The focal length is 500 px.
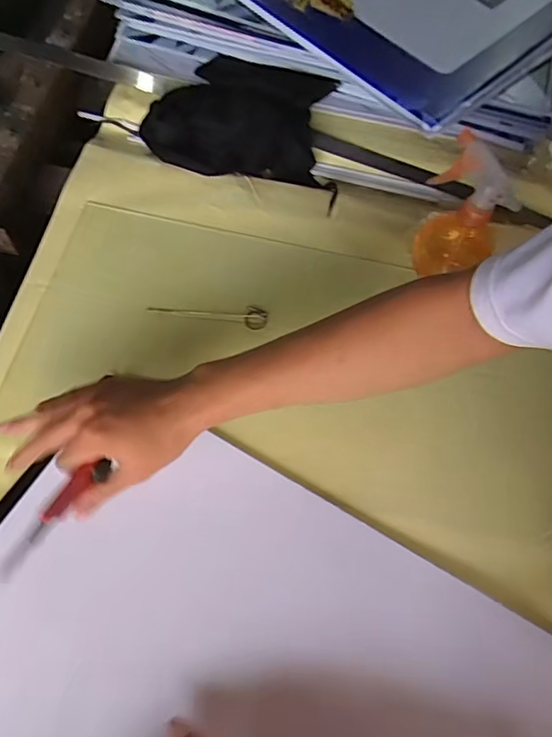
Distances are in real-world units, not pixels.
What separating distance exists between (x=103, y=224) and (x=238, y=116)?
0.23m

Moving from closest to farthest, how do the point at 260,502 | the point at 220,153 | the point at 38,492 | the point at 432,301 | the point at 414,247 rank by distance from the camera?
1. the point at 432,301
2. the point at 38,492
3. the point at 260,502
4. the point at 414,247
5. the point at 220,153

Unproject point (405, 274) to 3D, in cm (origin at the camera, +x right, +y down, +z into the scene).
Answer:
(15.7, -11.4, 61.0)

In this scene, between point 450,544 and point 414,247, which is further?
point 414,247

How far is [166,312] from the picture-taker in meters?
0.57

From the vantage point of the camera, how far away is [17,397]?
0.52 m

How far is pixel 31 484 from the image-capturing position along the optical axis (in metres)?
0.47

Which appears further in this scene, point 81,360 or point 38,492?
point 81,360

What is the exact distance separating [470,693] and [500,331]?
0.32 m

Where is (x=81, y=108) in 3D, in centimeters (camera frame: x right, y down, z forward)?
(-26.8, -35.6, 69.2)

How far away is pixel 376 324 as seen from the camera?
1.336 feet

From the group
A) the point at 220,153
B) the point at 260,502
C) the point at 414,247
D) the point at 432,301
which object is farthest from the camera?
the point at 220,153

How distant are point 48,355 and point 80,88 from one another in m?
0.39

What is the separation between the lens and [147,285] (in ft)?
1.91

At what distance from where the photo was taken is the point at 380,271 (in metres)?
0.61

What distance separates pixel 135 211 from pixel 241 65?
0.27 m

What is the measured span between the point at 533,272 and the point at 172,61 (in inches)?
24.62

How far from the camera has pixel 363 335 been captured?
16.11 inches

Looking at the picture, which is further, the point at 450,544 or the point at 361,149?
the point at 361,149

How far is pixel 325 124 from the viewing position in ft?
2.35

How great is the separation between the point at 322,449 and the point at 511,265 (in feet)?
0.87

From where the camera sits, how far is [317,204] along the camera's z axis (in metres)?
0.65

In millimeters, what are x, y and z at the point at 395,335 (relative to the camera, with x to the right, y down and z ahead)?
(97, -27, 407)
